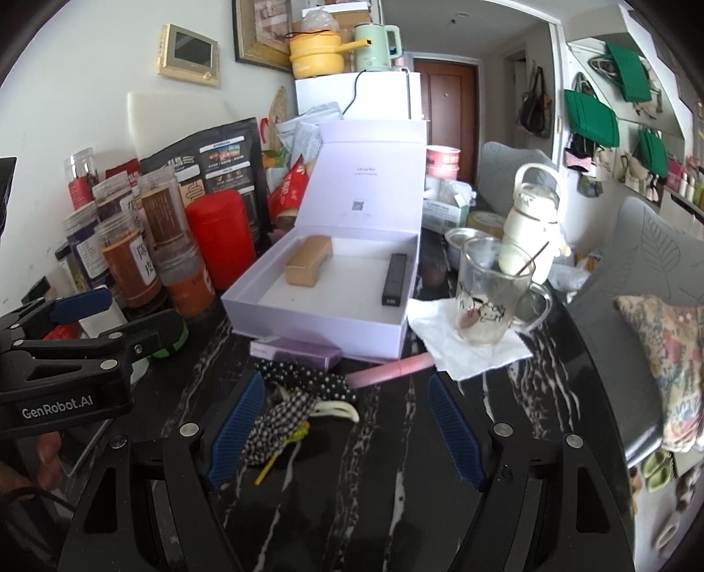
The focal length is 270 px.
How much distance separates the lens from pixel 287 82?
3.034ft

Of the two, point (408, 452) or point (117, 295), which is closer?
point (408, 452)

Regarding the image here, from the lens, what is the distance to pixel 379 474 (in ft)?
0.639

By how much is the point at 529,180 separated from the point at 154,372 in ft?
2.902

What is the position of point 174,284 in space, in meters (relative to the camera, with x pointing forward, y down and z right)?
(0.323, -0.023, -0.238)

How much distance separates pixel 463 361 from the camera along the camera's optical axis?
0.924 feet

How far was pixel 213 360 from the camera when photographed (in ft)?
1.017

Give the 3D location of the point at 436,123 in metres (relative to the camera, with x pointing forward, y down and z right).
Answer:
(3.087, -2.493, 1.278)

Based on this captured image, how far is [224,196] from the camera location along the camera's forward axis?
369 millimetres

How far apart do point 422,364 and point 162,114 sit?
0.680 metres

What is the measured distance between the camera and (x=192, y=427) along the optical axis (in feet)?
0.236

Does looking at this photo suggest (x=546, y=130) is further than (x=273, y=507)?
Yes

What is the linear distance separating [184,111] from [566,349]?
0.868 metres

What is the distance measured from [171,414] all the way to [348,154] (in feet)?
1.768

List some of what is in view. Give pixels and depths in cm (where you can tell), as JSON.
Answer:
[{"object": "pink tube", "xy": [391, 372], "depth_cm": 27.1}, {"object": "floral cushion", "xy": [673, 365]}, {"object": "tan carton", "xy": [308, 262], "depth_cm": 40.1}, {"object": "polka-dot hair clip", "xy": [303, 378], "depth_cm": 23.8}, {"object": "purple slim box", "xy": [295, 352], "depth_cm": 26.2}, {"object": "checkered hair tie", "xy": [273, 422]}]

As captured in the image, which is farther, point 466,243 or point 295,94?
point 295,94

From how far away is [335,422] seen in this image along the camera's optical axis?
240 millimetres

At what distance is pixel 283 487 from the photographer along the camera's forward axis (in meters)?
0.188
